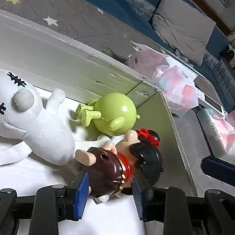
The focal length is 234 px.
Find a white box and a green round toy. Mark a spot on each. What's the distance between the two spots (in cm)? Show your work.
White box: at (34, 35), depth ≈ 20.1 cm
Green round toy: at (114, 112), depth ≈ 24.8 cm
Gap across the image ≈ 10.4 cm
Depth gap = 24.8 − 20.1 = 4.7 cm
Straight-line distance = √(gap across the image² + depth gap²) = √(10.4² + 4.7²) = 11.4 cm
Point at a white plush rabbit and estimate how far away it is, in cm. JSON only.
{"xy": [22, 117], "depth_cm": 17.2}
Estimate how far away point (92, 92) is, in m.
0.275
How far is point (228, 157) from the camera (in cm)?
44.9
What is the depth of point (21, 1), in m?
0.324
